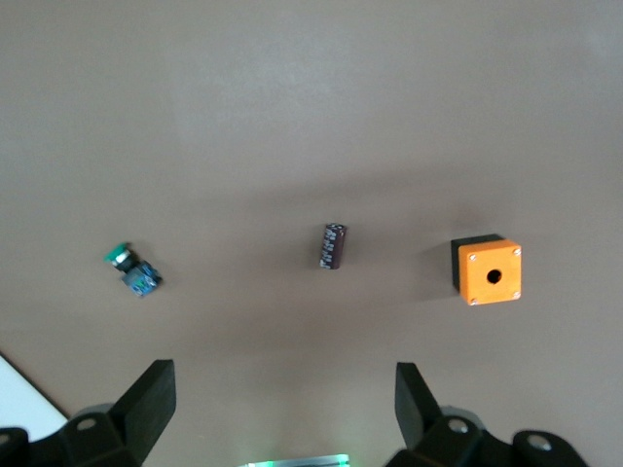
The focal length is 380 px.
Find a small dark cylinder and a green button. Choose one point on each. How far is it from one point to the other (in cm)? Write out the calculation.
Small dark cylinder: pixel (332, 244), depth: about 53.0 cm
Green button: pixel (132, 269), depth: about 53.5 cm
Offset across the image: about 28.7 cm
Depth offset = 53.5 - 53.0 = 0.5 cm
Total distance = sqrt(offset across the image^2 + depth offset^2) = sqrt(28.7^2 + 0.5^2) = 28.7 cm
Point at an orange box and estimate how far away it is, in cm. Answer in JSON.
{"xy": [489, 269], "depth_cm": 50.5}
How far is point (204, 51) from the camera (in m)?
0.481
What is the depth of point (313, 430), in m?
0.653
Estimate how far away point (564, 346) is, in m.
0.614
